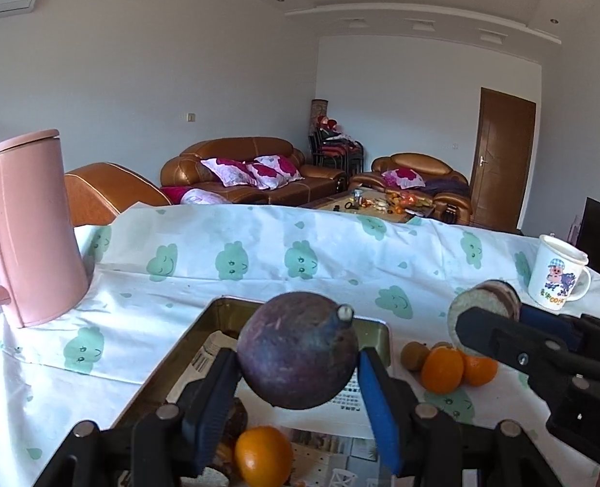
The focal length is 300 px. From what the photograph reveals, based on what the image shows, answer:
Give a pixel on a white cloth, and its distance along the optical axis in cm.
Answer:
(306, 258), 39.9 cm

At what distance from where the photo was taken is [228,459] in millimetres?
125

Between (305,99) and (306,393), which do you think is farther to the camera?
(305,99)

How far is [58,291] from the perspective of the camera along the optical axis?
260 mm

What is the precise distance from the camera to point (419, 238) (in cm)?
42.4

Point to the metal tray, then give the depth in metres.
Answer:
(228, 308), 0.250 metres

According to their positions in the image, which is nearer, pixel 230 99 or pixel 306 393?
pixel 306 393

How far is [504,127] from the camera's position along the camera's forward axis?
3354 mm

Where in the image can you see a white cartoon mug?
(557, 272)

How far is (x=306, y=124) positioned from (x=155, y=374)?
15.665 feet

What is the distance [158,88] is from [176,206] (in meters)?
2.537

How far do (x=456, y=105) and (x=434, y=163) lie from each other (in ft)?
3.468

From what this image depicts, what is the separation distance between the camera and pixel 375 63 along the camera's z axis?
12.906 feet

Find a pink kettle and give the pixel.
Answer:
(22, 225)

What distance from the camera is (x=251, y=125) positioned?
3449 mm

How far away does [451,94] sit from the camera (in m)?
3.573

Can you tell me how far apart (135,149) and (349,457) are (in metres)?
2.730

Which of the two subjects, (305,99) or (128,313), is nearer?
(128,313)

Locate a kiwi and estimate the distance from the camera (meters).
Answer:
[414,355], 0.227 meters

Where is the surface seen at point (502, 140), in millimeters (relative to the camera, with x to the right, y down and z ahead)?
(2954, -1621, 3434)

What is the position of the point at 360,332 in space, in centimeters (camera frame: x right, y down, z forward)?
(5.0, 7.2, 23.2)

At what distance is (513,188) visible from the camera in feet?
11.641

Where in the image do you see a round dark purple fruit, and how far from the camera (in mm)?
[296, 350], 96 mm
